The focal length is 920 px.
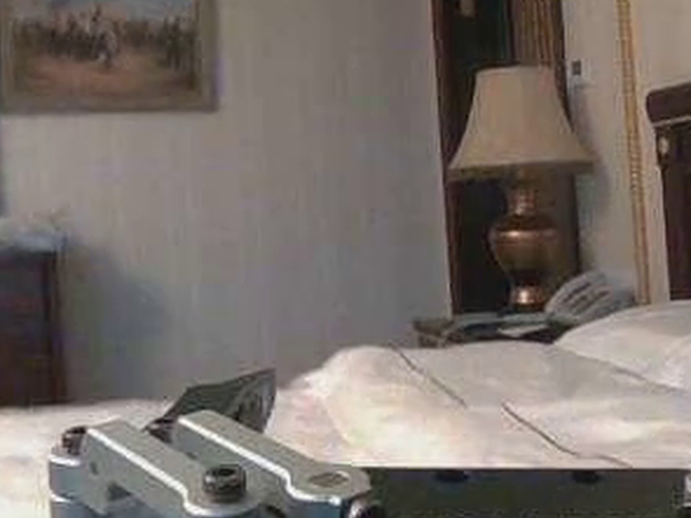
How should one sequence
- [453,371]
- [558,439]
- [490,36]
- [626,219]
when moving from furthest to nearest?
[490,36] → [626,219] → [453,371] → [558,439]

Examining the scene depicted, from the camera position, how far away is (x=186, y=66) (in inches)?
147.42

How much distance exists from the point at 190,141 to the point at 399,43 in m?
0.994

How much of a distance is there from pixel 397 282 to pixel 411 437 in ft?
9.133

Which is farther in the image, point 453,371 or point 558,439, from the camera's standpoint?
point 453,371

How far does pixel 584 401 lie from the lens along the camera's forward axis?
1186 millimetres

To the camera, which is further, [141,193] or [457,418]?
[141,193]

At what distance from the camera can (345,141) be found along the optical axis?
12.868ft

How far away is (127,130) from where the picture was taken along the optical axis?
3704 millimetres

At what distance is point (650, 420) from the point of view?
3.470ft

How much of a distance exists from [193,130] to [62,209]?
23.00 inches

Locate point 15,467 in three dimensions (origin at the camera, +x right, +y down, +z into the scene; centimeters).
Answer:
(-47.5, 30.0, 142.6)

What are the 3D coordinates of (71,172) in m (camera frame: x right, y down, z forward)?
(-1.046, -0.341, 3.659)

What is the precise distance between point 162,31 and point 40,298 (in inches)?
47.14

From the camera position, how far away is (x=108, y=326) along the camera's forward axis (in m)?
3.717

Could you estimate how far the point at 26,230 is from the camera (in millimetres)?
3199

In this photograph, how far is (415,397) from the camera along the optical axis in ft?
4.578

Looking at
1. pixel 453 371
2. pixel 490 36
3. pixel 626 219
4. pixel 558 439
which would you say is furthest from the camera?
pixel 490 36

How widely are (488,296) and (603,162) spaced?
1.268m

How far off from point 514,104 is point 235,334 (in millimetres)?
1718

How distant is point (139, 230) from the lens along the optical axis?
373.1cm

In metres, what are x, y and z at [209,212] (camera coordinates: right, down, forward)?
(-0.539, -0.195, 3.796)
